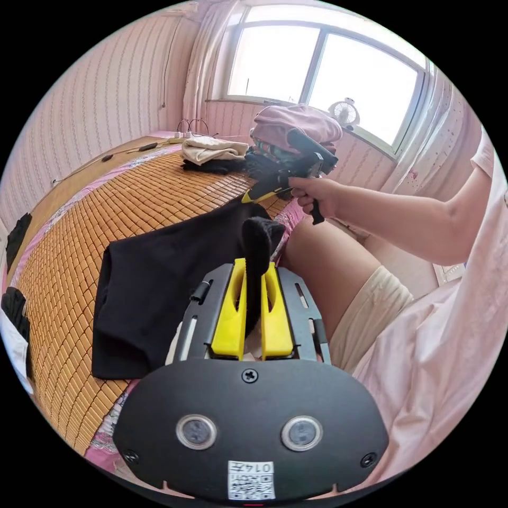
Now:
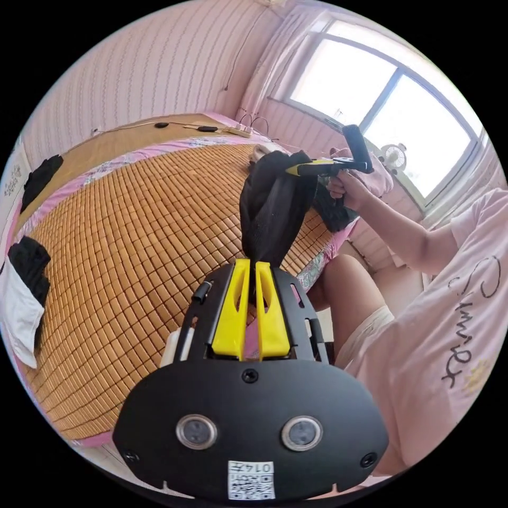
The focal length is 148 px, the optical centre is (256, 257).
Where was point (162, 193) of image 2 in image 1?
[100, 217]
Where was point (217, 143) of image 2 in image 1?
[156, 156]
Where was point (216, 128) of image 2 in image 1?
[156, 144]
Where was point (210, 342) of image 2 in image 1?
on the gripper
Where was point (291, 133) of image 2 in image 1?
[236, 125]
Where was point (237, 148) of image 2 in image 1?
[175, 154]
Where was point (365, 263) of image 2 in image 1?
[351, 232]
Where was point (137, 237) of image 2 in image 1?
[78, 263]
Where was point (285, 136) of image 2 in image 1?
[232, 131]
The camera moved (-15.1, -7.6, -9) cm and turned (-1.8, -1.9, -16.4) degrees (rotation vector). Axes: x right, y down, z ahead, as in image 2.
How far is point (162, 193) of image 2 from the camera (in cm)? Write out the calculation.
In image 1: (100, 217)
Lens distortion: too large to triangulate
Estimated depth ≈ 43.1 cm
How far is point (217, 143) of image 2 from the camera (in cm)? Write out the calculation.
In image 1: (156, 156)
Lens distortion: too large to triangulate
Estimated depth ≈ 74.3 cm
